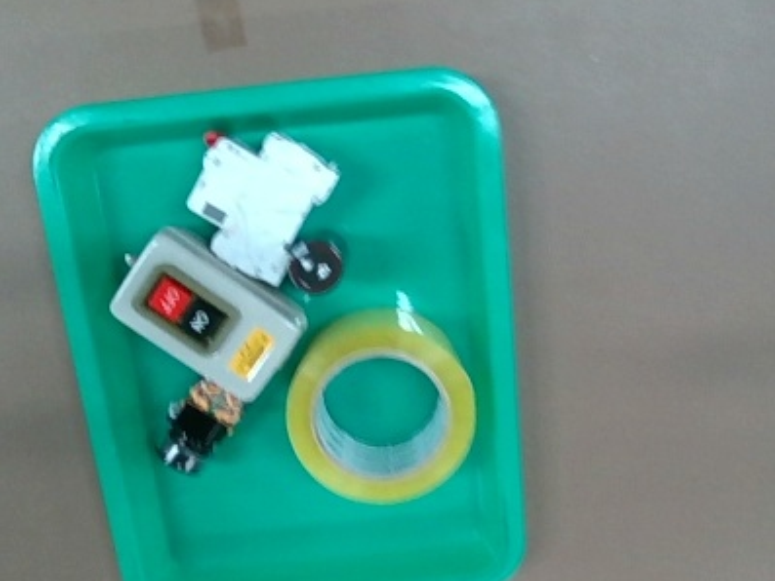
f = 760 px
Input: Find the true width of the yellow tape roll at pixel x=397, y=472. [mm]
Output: About 109 mm.
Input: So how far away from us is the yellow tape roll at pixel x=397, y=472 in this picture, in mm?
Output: About 461 mm.
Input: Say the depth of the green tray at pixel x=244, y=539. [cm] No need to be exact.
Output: About 52 cm.
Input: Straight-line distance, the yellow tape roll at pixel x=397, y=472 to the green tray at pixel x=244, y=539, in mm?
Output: About 130 mm.
